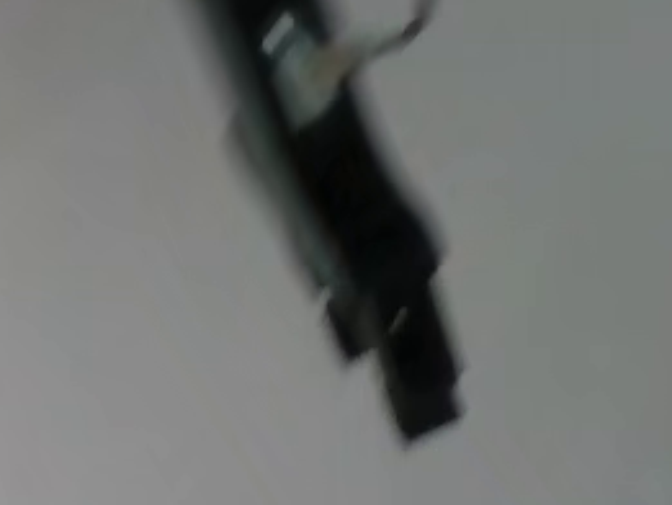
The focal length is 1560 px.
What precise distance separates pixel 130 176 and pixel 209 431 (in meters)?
0.150

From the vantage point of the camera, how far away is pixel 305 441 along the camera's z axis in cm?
63.1

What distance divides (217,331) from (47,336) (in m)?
0.094

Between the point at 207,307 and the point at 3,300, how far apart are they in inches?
4.71

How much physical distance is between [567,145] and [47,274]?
0.851ft

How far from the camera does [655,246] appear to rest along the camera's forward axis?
595 millimetres

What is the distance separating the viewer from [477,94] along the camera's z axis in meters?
0.667

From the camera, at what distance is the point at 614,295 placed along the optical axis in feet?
1.951

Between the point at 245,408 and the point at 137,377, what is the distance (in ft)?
0.200

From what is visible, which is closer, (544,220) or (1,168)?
(544,220)

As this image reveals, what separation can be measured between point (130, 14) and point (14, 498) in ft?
0.846

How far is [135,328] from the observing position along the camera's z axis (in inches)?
27.57

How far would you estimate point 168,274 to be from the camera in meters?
0.705

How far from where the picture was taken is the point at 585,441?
57.3 cm

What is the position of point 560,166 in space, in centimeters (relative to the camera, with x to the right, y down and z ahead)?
(9.0, -3.5, 63.2)

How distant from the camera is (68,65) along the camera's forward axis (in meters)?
0.801

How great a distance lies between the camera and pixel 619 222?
60.7cm

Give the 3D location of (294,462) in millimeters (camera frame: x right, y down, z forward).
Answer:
(-17, 84, 628)

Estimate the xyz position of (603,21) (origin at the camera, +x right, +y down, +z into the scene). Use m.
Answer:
(0.111, -0.096, 0.653)
